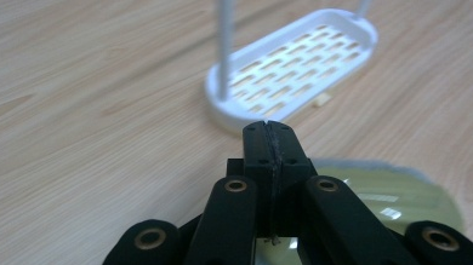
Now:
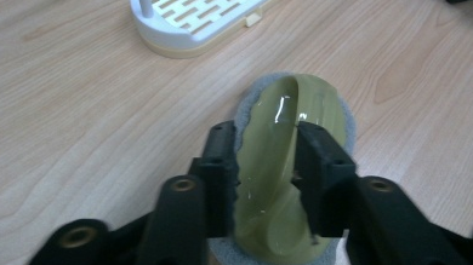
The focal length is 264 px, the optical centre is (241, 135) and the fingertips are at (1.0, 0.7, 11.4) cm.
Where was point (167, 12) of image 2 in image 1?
[239, 92]
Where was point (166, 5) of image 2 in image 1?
[238, 84]
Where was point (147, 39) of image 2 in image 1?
[218, 120]
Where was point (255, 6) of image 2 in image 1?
[327, 87]
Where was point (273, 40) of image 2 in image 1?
[345, 121]
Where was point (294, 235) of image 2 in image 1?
out of view
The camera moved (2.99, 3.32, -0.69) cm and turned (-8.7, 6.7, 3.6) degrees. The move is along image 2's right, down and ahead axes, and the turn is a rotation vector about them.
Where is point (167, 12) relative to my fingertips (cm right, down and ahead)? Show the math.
In image 1: (239, 92)
Lens distortion: small
Without the rotation = (239, 92) rotated by (8.7, -6.7, -3.6) degrees = (203, 50)
Parallax in y = 50 − 12 = 38 px
Pixels from centre = 50 − 135 = -85 px
Depth = (focal length × move down − pixels from centre × move ahead) / parallax = (264 × 3.32 − (-85) × (-0.69)) / 38 = (876.48 − 58.65) / 38 = 817.83 / 38 = 21.5 cm
Right of the camera = (x − centre x) × depth / focal length = (167 − 241) × 21.5 / 264 = -6.0 cm
Down from the camera = (y − centre y) × depth / focal length = (12 − 135) × 21.5 / 264 = -10.0 cm
Offset = (right, down, depth) − fingertips = (-6.0, -10.0, 21.5) − (1.0, 0.7, 11.4) = (-7.0, -10.7, 10.1) cm
Between the fingers? no
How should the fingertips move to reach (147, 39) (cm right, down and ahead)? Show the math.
In image 1: (218, 120)
Lens distortion: small
Without the rotation = (218, 120) rotated by (8.7, -6.7, -3.6) degrees = (183, 81)
Parallax in y = 81 − 39 = 42 px
Pixels from centre = 81 − 135 = -54 px
Depth = (focal length × move down − pixels from centre × move ahead) / parallax = (264 × 3.32 − (-54) × (-0.69)) / 42 = (876.48 − 37.26) / 42 = 839.22 / 42 = 20.0 cm
Right of the camera = (x − centre x) × depth / focal length = (147 − 241) × 20.0 / 264 = -7.1 cm
Down from the camera = (y − centre y) × depth / focal length = (39 − 135) × 20.0 / 264 = -7.3 cm
Offset = (right, down, depth) − fingertips = (-7.1, -7.3, 20.0) − (1.0, 0.7, 11.4) = (-8.1, -8.0, 8.6) cm
Between the fingers? no
